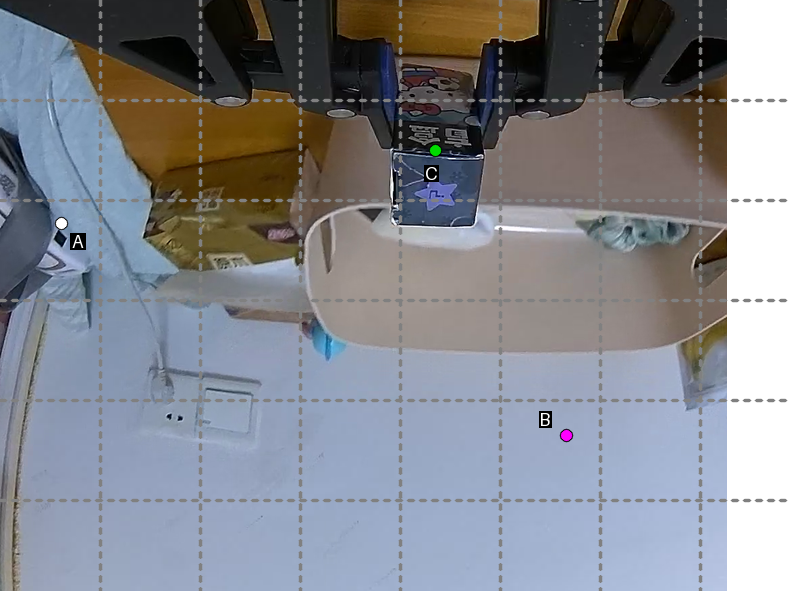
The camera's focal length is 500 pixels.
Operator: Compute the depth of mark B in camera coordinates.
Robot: Measured from the camera, mark B is 61.9 cm away.
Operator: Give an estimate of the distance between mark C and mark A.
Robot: Measured point to point, mark C and mark A are 49.9 cm apart.
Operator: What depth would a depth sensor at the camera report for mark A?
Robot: The z-distance from the camera to mark A is 46.9 cm.
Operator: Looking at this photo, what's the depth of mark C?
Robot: The picture puts mark C at a depth of 10.7 cm.
